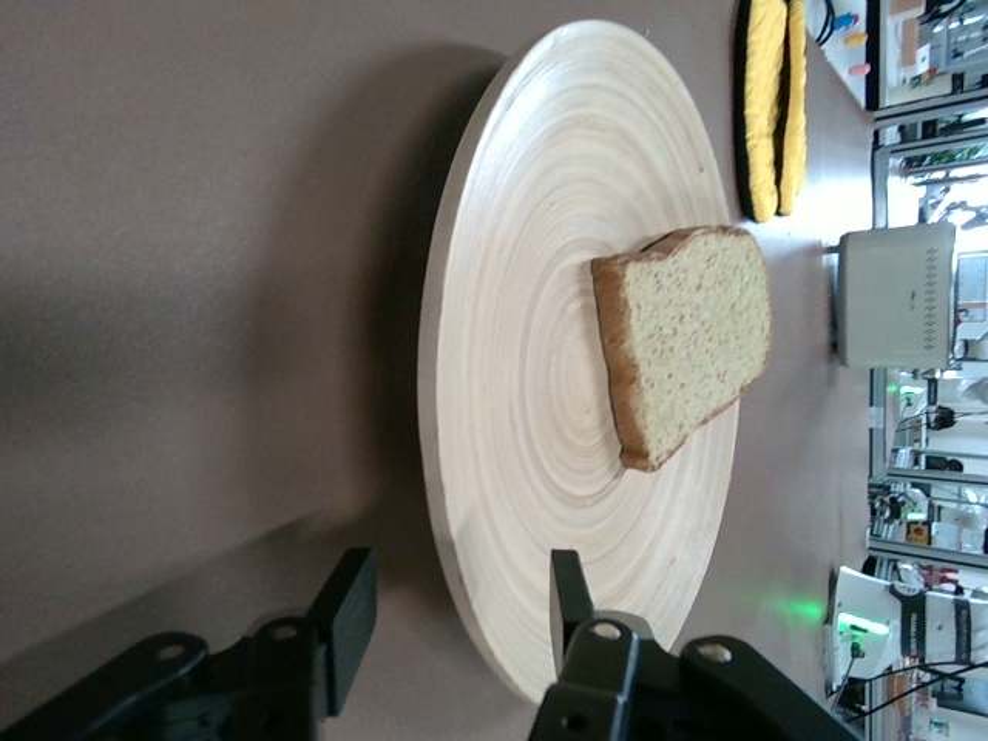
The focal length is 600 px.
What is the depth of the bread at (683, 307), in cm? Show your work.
Physical span ≈ 11.0 cm
Edges: (672, 234), (702, 423)
Apparent span = √((702 - 672)² + (423 - 234)²) = 191 px
Depth = focal length × physical span / apparent span = 600 × 11.0 / 191 = 34.6 cm
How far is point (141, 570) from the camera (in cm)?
14.6
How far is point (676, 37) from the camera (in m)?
0.44
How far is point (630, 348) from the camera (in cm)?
30.1
